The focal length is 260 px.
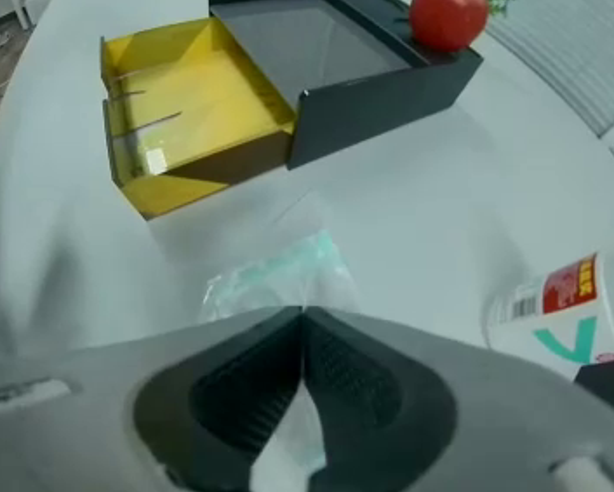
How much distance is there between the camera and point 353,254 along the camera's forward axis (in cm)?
19.5

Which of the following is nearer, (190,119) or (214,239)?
(214,239)

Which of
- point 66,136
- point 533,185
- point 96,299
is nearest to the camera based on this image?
point 96,299

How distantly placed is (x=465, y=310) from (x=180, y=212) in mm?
230

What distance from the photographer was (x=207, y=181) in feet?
0.568

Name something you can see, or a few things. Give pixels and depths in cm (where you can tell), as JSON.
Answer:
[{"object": "small packet", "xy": [272, 273]}, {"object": "red apple", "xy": [447, 13], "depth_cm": 15.7}]

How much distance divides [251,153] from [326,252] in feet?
0.290

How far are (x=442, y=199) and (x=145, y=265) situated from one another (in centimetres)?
25.1

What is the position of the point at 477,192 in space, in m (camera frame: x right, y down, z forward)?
(0.176, -0.048, 0.239)

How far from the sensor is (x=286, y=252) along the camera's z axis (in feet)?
0.612

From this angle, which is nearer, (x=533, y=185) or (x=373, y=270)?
(x=373, y=270)

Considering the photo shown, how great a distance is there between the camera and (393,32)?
0.657 feet

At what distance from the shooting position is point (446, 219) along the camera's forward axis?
8.68 inches

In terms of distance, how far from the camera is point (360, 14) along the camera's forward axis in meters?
0.208

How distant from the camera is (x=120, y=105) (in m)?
0.194

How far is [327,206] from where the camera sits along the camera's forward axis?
0.206 metres

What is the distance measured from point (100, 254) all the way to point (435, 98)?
34.1 cm

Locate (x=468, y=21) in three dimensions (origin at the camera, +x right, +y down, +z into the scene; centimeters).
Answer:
(15.0, -19.1, 15.6)
